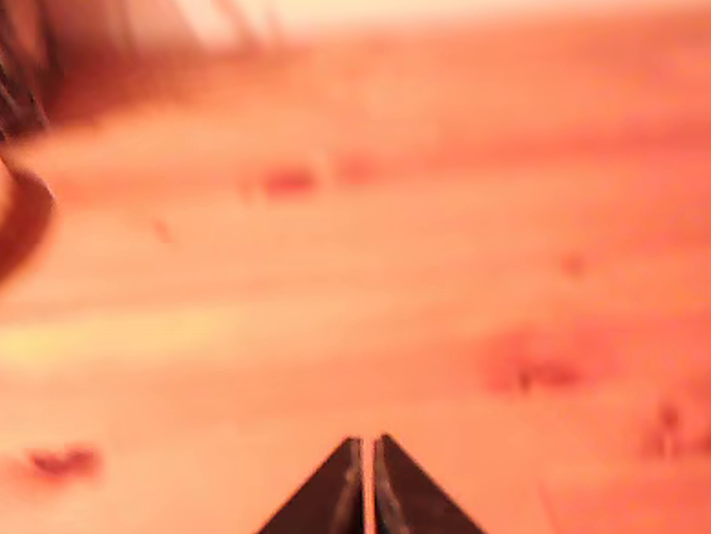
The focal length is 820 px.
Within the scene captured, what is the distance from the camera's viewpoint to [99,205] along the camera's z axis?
56.8 centimetres

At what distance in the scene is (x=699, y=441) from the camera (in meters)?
0.41

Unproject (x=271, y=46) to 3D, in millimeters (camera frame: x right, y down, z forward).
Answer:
(-73, -191, 718)

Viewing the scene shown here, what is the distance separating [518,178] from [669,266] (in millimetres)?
124

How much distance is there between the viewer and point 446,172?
23.28 inches

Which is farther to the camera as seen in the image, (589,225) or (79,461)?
(589,225)

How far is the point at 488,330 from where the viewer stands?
1.533 feet

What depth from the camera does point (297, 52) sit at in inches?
28.60

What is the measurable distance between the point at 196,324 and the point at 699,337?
28.2 centimetres

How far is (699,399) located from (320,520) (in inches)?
14.79

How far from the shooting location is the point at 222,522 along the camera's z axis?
0.38m

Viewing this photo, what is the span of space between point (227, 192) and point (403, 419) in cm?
23.4

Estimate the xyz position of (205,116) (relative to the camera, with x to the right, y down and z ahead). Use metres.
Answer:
(-0.120, -0.121, 0.661)

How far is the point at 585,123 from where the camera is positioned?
63.7 centimetres

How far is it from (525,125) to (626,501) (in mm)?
335

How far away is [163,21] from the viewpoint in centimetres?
68.9

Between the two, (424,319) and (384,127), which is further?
(384,127)

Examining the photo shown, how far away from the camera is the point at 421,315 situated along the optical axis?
0.48 metres

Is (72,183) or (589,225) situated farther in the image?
(72,183)

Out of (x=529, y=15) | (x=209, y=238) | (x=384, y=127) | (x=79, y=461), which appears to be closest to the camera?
(x=79, y=461)

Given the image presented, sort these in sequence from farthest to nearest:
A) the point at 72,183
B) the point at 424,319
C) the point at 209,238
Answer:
the point at 72,183, the point at 209,238, the point at 424,319

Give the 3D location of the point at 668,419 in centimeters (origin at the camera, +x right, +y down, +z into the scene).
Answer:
(15.6, 7.6, 41.7)

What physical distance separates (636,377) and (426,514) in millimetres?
368
